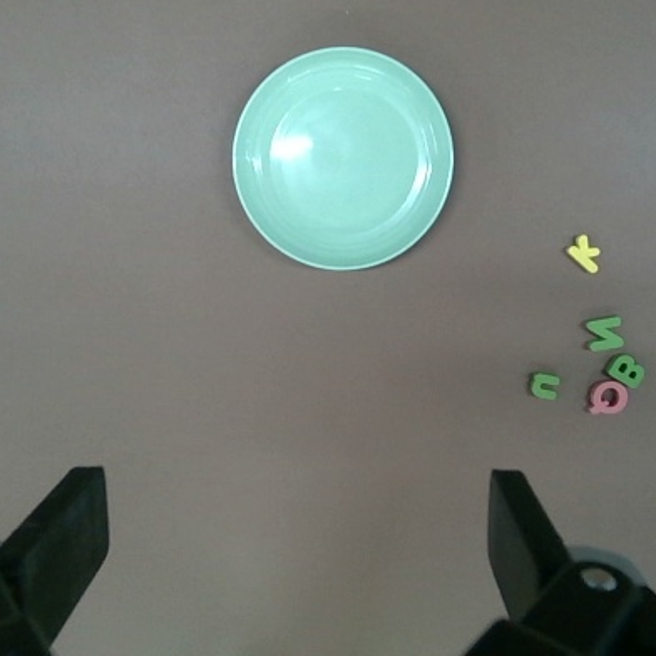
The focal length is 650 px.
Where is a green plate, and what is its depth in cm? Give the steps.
Pixel: (342, 146)
Opposite edges: (343, 47), (343, 268)
Size in the image = 268 - 47 = 221 px
Real size ≈ 19.9 cm
Distance from the camera = focal length * real size / size in the image = 650 * 19.9 / 221 = 58.5 cm
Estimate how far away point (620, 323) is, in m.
0.618
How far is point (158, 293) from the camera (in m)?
0.632
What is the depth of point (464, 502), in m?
0.645
